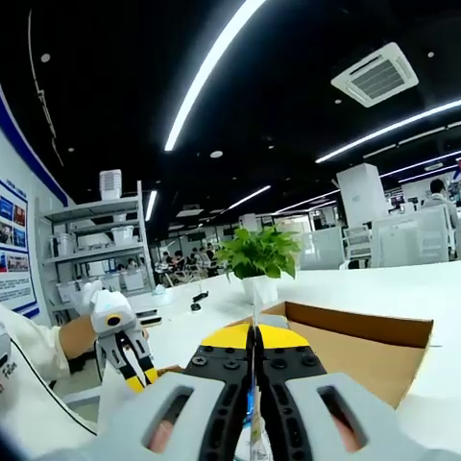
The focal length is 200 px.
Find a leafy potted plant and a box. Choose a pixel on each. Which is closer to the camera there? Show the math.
Leafy potted plant: at (261, 254), depth ~ 80.2 cm
Box: at (378, 351), depth ~ 19.6 cm
Compare the depths: 19.6 < 80.2
Closer: box
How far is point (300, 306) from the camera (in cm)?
37.1
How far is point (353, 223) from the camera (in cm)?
517.1
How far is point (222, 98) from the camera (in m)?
2.070
